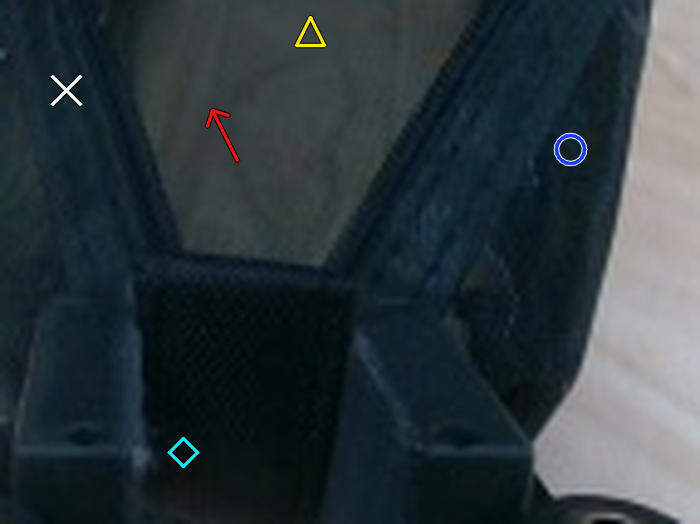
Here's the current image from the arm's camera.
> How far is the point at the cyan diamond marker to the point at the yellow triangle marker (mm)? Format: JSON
{"value_mm": 144}
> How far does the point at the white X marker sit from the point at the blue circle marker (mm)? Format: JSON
{"value_mm": 54}
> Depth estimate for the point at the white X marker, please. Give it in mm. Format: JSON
{"value_mm": 110}
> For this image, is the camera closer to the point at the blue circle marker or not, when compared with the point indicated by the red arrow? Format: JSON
{"value": true}
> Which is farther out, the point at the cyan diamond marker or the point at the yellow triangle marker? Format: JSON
{"value": "point at the yellow triangle marker"}
